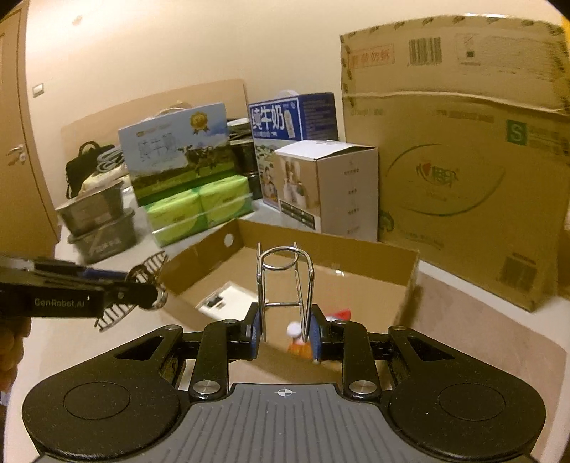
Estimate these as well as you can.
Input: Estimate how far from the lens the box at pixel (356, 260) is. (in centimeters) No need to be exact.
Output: 40 centimeters
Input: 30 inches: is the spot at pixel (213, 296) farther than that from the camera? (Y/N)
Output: N
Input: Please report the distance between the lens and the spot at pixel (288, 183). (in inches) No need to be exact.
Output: 17 inches
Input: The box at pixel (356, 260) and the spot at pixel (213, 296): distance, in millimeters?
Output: 230 millimeters
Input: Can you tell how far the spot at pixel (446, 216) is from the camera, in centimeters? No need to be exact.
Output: 35 centimeters
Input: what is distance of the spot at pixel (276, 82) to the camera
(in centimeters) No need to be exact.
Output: 146 centimeters
